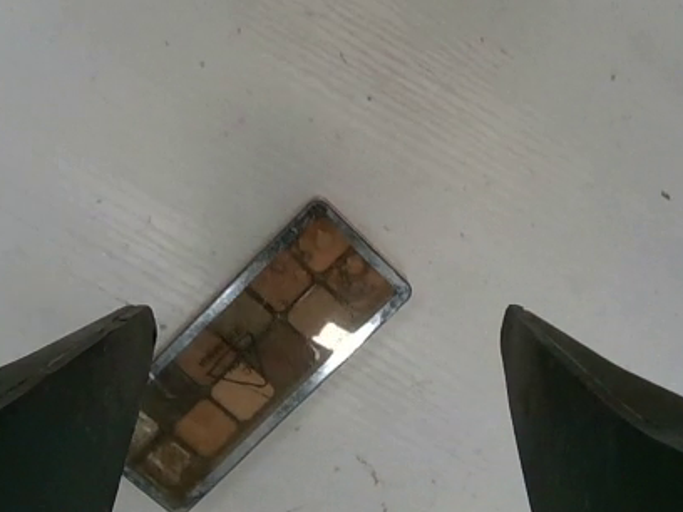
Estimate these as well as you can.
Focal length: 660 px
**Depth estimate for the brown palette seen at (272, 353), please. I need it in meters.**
Close to 0.251 meters.

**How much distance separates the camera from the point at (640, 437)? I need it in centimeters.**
Looks like 7.9 centimeters.

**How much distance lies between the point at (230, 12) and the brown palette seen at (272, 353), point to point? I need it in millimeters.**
~125 millimeters

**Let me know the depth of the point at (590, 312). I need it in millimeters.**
Depth: 262 millimeters.

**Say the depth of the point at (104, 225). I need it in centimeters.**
24.2 centimeters from the camera.

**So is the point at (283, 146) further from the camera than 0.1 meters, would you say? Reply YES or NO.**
YES

